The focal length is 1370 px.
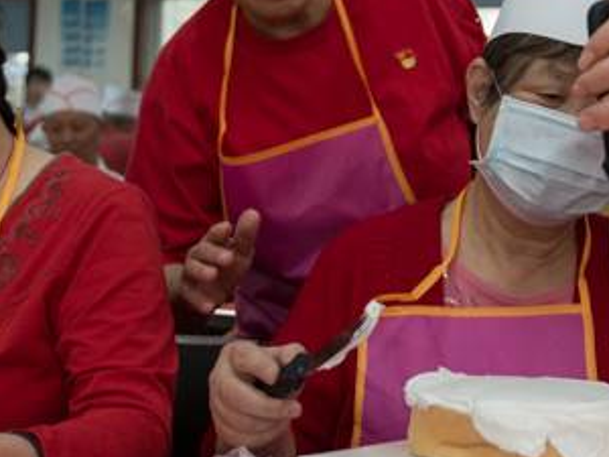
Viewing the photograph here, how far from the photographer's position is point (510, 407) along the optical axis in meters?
1.23

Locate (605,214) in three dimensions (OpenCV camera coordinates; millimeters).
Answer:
(473, -21, 2112)

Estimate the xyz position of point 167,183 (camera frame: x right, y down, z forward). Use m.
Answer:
(-0.25, -0.08, 2.53)

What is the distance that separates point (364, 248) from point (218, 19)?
704mm

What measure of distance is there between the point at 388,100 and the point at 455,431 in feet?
3.91

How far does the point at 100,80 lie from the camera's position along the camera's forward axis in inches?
281

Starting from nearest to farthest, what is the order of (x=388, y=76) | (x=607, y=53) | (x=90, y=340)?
(x=607, y=53), (x=90, y=340), (x=388, y=76)

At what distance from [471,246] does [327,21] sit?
2.08 feet

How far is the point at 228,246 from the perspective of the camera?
2071mm

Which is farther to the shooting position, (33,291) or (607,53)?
(33,291)

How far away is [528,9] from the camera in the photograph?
1.91 m

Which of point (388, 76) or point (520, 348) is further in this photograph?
point (388, 76)

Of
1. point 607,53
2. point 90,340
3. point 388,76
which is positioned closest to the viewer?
point 607,53

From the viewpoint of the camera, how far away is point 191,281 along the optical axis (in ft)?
7.00

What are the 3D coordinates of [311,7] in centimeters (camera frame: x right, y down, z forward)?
(1, -39, 241)

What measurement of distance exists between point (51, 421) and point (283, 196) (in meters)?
0.67

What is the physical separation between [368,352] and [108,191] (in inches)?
16.6

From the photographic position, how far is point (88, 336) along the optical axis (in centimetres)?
183

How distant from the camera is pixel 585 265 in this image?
76.7 inches

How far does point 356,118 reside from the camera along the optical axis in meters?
2.40

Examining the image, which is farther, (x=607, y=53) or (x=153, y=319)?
(x=153, y=319)

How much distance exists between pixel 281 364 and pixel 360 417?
41cm

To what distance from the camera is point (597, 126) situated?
1.23m
